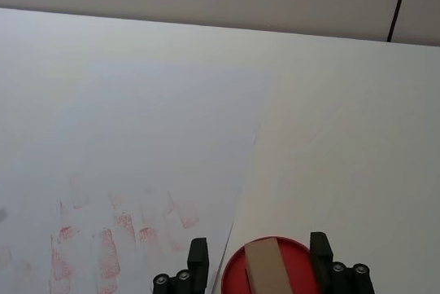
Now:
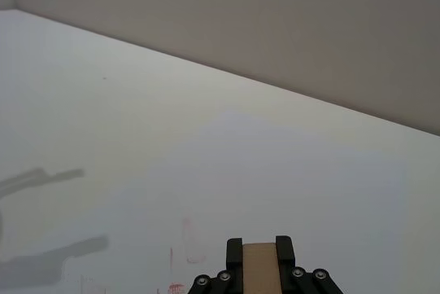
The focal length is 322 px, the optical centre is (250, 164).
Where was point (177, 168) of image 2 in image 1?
[65, 134]
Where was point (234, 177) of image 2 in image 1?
[119, 127]
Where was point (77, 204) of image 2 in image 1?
out of view
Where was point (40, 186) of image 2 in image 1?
out of view
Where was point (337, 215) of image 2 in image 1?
[210, 137]
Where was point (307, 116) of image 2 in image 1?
[187, 49]
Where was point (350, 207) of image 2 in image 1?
[221, 127]
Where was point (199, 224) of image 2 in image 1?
[90, 177]
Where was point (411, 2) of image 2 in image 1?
out of view
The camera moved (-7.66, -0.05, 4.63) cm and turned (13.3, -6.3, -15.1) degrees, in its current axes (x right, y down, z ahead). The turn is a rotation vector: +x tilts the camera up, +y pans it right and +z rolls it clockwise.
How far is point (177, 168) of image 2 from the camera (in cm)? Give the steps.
Match in image 1: (65, 134)
Lens distortion: small
Corrected for the turn = (65, 134) rotated by (-13.3, 6.3, 15.1) degrees = (114, 168)
Shift in x = 114 - 177 = -63 px
Pixels from centre = 114 - 250 = -136 px
Depth = (focal length × move right - pixels from centre × move ahead) / shift = (322 × (-7.66) - (-136) × 4.63) / (-63) = (-2466.52 - (-629.68)) / (-63) = -1836.84 / (-63) = 29.2 cm
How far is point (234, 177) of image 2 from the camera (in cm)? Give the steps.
Match in image 1: (119, 127)
Lens distortion: small
Corrected for the turn = (119, 127) rotated by (-13.3, 6.3, 15.1) degrees = (163, 174)
Shift in x = 163 - 234 = -71 px
Pixels from centre = 163 - 250 = -87 px
Depth = (focal length × move right - pixels from centre × move ahead) / shift = (322 × (-7.66) - (-87) × 4.63) / (-71) = (-2466.52 - (-402.81)) / (-71) = -2063.71 / (-71) = 29.1 cm
